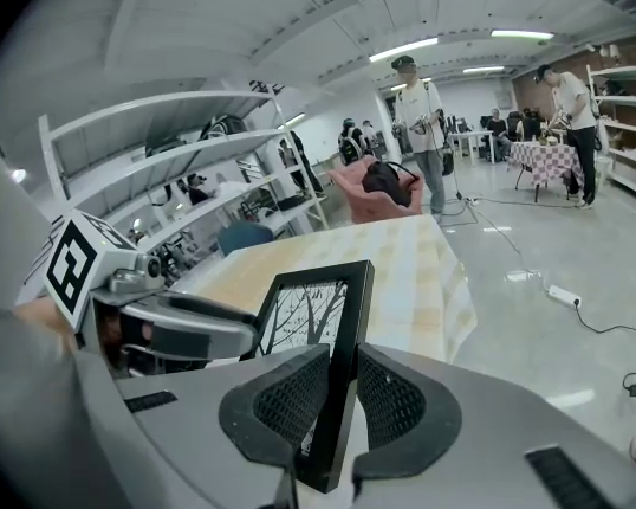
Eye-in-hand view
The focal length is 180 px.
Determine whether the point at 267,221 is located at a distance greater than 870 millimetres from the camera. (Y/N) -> Y
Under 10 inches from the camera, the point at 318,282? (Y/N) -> Y
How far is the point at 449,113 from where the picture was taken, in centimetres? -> about 344.1 centimetres
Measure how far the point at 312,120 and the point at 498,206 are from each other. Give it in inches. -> about 186.7 inches
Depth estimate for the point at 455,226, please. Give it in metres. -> about 1.479 metres
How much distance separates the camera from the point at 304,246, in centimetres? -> about 47.4 centimetres
